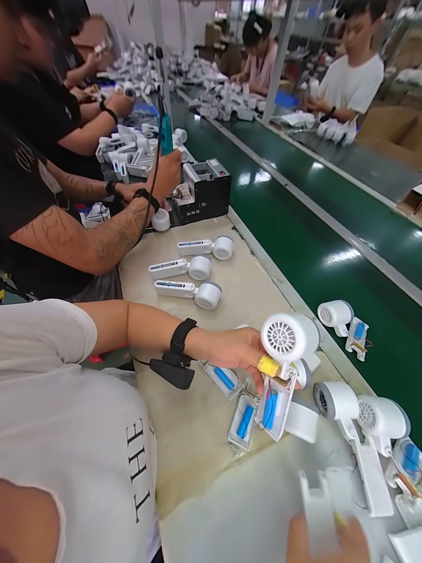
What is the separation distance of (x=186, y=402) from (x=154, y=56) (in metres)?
2.310

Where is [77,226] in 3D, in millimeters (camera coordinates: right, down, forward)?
(-283, -117, 388)

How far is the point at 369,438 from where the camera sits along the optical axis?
31.2 cm

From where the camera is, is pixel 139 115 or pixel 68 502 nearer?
pixel 68 502

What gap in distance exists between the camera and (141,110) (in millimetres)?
1073

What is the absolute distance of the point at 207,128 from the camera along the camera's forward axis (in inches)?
50.63

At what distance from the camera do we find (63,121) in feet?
3.056

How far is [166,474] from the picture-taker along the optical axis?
302mm

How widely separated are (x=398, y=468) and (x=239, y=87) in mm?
2318

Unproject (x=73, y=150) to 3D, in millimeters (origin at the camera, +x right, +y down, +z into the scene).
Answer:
(-641, -607, 849)

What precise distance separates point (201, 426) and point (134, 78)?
7.496 ft

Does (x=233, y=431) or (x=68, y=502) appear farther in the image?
(x=233, y=431)

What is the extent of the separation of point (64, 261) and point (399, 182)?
1754 millimetres

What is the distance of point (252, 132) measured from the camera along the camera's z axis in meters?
1.335

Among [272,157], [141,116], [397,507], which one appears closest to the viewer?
[397,507]

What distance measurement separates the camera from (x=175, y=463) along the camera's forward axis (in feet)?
1.015

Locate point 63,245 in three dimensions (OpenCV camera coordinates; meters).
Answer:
(-0.304, -0.074, 0.375)

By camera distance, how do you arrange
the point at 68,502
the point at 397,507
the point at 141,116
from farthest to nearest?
the point at 141,116
the point at 397,507
the point at 68,502

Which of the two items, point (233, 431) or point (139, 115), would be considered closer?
point (233, 431)

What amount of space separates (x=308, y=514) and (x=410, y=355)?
0.457 meters

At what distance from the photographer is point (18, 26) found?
30.6 cm

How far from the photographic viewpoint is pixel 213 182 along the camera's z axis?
1.842 feet

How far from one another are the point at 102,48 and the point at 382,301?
7.012 feet
